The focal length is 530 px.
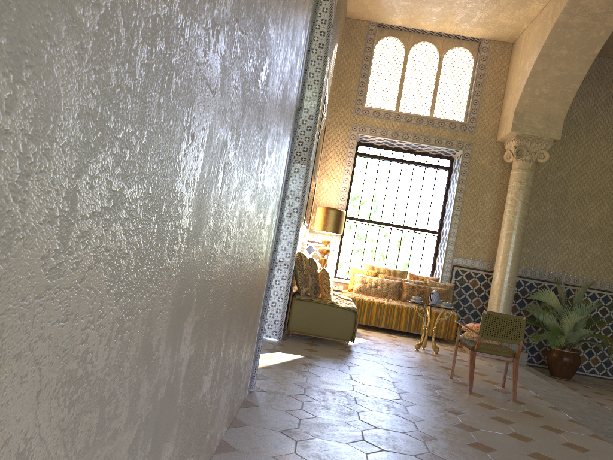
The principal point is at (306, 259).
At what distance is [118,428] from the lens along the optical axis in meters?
1.76

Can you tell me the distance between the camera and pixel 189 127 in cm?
197

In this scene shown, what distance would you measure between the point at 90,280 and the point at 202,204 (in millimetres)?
1042

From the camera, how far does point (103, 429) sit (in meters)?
1.62

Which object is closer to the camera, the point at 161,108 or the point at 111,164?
the point at 111,164

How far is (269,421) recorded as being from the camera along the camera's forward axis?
4.90 meters

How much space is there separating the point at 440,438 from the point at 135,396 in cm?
410

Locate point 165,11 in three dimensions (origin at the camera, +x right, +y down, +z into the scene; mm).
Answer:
(-412, -725, 1548)

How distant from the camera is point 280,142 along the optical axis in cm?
477

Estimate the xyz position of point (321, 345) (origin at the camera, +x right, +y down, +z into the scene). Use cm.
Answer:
(28, 155, 957)

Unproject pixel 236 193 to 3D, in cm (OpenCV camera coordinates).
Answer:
(-41, -38, 310)

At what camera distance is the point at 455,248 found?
1411 cm

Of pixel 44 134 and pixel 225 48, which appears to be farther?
pixel 225 48

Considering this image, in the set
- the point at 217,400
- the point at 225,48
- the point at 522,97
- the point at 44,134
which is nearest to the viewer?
the point at 44,134

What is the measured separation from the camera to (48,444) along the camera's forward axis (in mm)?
1274

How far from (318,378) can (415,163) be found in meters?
9.66

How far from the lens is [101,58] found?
1.21 m

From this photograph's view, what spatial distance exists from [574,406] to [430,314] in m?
3.63

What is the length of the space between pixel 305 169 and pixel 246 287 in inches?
213

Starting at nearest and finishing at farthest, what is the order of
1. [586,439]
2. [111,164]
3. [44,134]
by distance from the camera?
[44,134] → [111,164] → [586,439]

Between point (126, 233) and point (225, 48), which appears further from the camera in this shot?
point (225, 48)

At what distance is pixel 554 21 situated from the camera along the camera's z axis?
11213 mm

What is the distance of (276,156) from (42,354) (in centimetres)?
369
